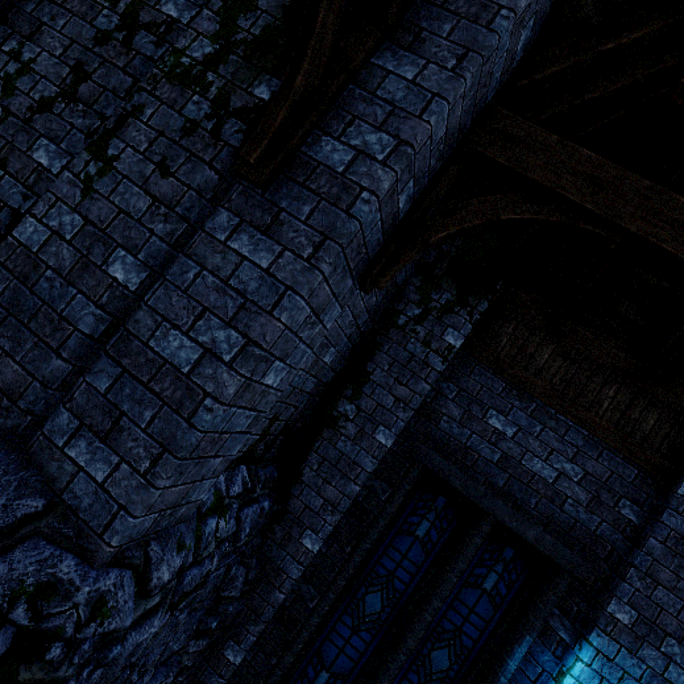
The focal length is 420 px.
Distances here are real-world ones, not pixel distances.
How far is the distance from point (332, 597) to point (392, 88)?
203 inches

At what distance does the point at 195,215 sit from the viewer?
8.88 ft

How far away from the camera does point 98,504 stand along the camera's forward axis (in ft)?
7.67

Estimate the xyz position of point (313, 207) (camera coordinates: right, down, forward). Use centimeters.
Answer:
(-17, -80, 253)

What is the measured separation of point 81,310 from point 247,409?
3.79 ft

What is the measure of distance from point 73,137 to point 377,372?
3.71 meters

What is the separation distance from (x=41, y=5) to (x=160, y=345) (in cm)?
342

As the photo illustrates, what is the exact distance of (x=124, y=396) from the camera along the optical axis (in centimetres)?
245

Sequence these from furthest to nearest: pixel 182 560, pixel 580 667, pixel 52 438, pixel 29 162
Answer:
pixel 580 667, pixel 29 162, pixel 182 560, pixel 52 438

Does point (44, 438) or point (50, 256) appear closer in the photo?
point (44, 438)

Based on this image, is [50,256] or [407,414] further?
[407,414]

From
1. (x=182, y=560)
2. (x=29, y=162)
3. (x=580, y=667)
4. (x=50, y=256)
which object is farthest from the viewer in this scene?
(x=580, y=667)

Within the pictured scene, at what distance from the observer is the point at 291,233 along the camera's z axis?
2.51 m

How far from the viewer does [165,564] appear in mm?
2724

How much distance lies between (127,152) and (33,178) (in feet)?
3.33

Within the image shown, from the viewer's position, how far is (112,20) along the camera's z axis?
352 cm

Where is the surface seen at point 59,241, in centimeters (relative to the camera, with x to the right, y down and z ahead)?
(-178, -63, 276)

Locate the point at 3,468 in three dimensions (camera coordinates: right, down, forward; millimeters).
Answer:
(-1862, 699, 2405)

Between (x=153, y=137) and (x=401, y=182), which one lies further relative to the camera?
(x=153, y=137)

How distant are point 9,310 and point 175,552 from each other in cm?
187

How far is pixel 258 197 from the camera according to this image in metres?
2.60

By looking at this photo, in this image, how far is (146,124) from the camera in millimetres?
2860

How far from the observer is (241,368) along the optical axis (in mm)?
2377
